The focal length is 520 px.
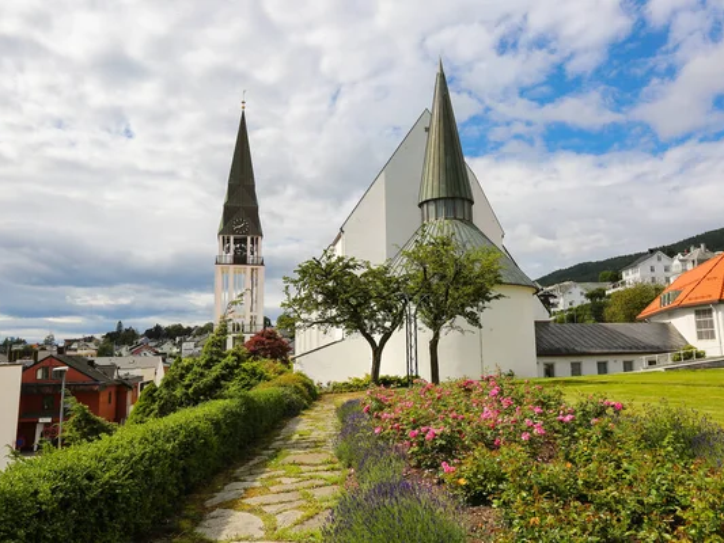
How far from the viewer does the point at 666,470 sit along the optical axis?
14.3 feet

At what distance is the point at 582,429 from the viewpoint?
606 centimetres

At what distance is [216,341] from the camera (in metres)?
11.1

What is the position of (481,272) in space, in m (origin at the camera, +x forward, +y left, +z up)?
(21.01, -4.86, -0.02)

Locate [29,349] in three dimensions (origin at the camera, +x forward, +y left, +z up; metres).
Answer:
(73.38, 46.15, -10.83)

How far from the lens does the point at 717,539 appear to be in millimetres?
3447

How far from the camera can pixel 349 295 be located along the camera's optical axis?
2291cm

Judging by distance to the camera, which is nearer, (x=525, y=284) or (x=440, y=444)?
(x=440, y=444)

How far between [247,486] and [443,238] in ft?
53.4

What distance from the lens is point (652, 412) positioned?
6.74 meters

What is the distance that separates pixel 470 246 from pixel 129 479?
24016 mm

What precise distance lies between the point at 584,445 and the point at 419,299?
54.3 ft

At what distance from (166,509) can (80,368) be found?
44751mm

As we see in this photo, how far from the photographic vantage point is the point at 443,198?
3117 centimetres

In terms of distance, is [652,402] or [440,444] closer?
[440,444]

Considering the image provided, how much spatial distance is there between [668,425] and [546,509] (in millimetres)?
2917

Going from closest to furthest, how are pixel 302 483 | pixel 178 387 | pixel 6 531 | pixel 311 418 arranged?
pixel 6 531 → pixel 302 483 → pixel 178 387 → pixel 311 418

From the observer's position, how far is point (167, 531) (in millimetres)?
5448

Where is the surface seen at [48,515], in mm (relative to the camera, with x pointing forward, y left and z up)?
(3838, 2278, -1771)

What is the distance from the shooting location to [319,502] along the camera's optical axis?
6.07 meters

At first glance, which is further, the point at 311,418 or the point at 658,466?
the point at 311,418

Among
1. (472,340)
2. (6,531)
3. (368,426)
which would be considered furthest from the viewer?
(472,340)

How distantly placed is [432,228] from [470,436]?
23.9 metres
